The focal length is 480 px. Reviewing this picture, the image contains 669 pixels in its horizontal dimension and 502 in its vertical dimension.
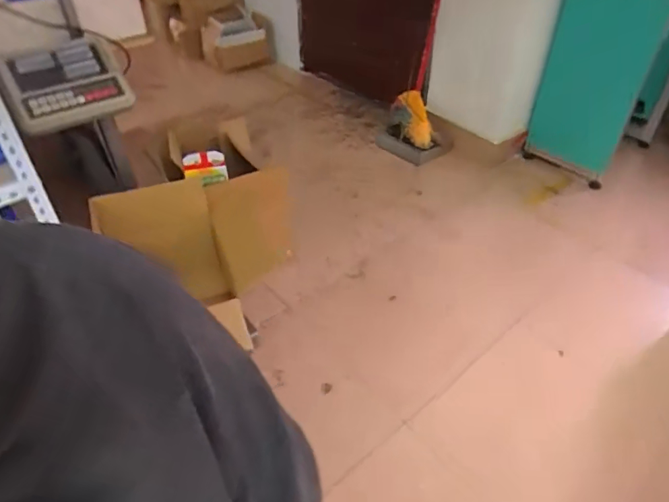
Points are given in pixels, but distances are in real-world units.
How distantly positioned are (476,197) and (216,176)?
0.977m

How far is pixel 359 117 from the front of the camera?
215.7 cm

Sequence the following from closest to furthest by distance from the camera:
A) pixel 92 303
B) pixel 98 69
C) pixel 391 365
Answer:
pixel 92 303, pixel 98 69, pixel 391 365

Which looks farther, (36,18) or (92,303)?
(36,18)

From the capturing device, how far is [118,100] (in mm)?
1087

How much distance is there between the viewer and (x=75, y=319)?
173 mm

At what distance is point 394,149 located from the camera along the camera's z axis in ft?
6.486

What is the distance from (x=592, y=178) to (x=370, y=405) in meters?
1.245

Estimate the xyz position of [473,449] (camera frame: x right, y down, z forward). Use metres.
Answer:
(0.326, 0.460, 1.111)

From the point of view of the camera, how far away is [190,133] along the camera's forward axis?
1446 millimetres

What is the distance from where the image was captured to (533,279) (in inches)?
57.94

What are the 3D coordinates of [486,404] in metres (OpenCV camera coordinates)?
(0.380, 0.382, 1.184)

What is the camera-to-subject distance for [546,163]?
186.2cm

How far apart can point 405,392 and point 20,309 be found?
1.171 m

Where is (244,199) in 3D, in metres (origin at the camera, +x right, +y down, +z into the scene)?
(-0.237, -0.139, 1.282)

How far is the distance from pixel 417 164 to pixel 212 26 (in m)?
1.409

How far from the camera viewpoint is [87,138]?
1.163 metres

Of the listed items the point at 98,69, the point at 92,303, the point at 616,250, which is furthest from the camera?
the point at 616,250

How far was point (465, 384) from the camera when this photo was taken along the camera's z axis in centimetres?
123.6

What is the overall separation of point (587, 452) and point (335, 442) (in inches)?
22.83

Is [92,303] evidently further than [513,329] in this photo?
No

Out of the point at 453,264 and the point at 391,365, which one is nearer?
the point at 391,365

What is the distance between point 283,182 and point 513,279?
2.561 ft
